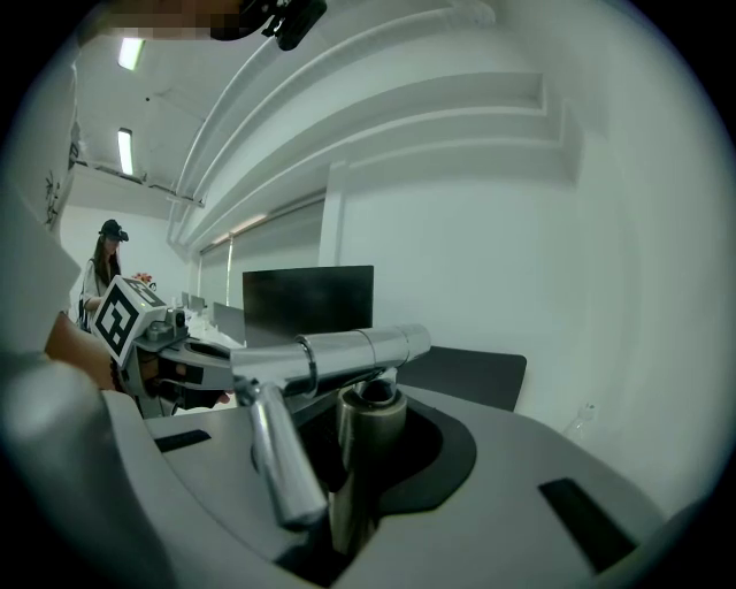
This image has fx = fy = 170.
Is pixel (455,333) farther from the camera than pixel (220,266)? Answer yes or no. -> no
What's the z-distance of pixel (315,315) from the camera? -> 0.459 m
what depth is pixel (240,228) at -> 1.417 m
Is pixel (255,170) less than 0.7 m away from where the picture was taken? Answer yes or no. -> no
So how far away from us is pixel (504,257) in this picture? -> 0.417 m
What is the depth value of pixel (491,354)? -> 0.390 m
Between pixel (255,170) and pixel (504,257), what's the distance? -> 1.457 m
